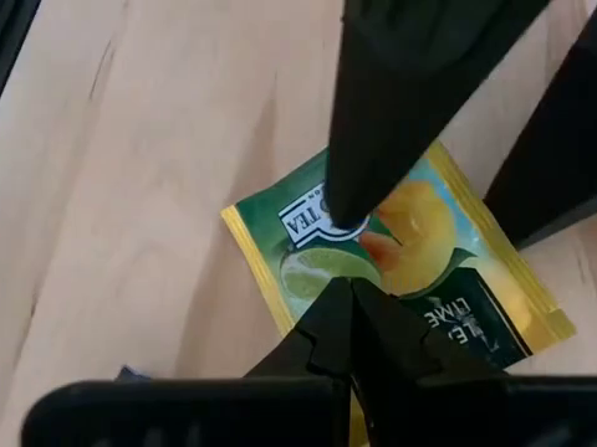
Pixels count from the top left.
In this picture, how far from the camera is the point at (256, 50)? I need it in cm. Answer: about 12.1 centimetres
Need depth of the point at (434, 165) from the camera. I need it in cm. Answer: about 9.9 centimetres
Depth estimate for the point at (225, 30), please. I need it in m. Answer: about 0.126 metres
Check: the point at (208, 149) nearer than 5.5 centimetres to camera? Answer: no
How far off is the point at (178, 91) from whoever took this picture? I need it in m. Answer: about 0.121 metres
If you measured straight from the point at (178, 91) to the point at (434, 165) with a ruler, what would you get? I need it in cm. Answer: about 7.7 centimetres
